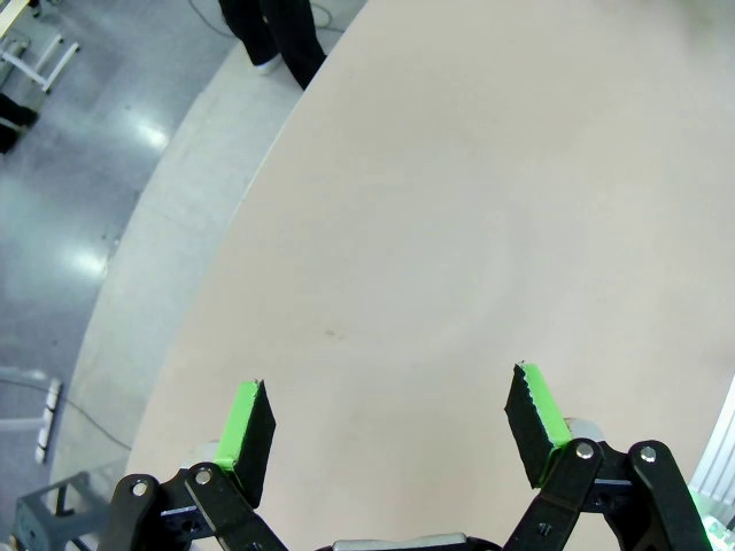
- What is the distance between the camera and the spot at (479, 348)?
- 39.4 centimetres from the camera.
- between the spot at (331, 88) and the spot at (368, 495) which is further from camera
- That would be the spot at (331, 88).
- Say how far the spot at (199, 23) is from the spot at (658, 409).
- Approximately 238.6 centimetres.
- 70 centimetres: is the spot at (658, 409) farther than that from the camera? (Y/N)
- N
